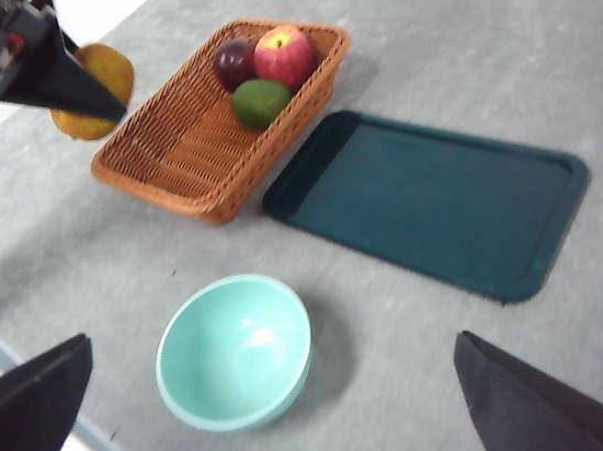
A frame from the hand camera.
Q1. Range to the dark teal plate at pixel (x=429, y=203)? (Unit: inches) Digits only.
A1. 18

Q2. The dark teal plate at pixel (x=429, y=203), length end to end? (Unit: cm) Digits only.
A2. 27

